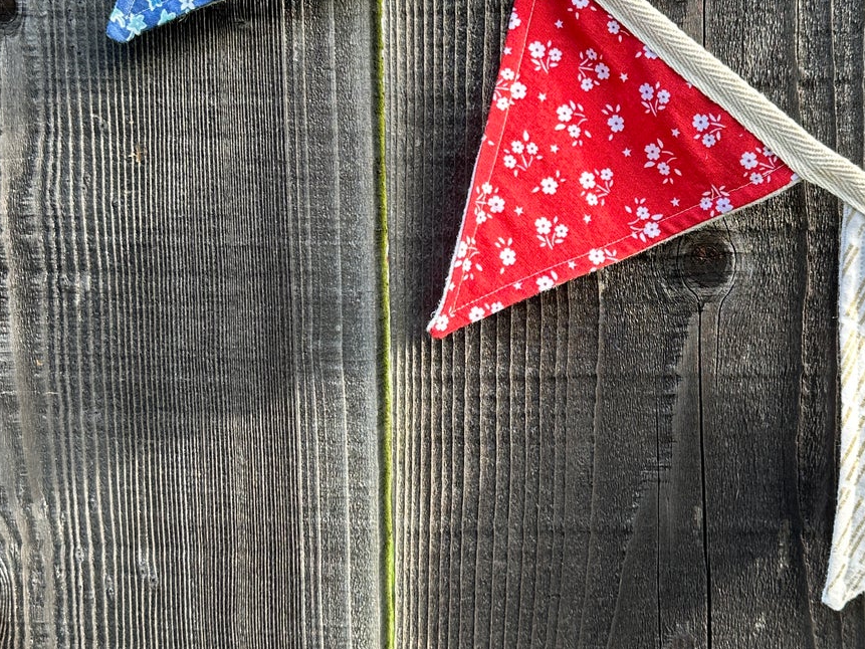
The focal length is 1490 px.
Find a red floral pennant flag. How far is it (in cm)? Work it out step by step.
Location: (588, 157)
Edges: (436, 335), (665, 63)
Size in the image = √((665 − 436)² + (335 − 63)²) = 356 px
Physical size ≈ 10.1 cm
Distance = focal length × physical size ÷ size in the image = 1490 × 10.1 ÷ 356 = 42.3 cm
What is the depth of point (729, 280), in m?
0.447
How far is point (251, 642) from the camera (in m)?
0.471
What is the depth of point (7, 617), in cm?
48.2
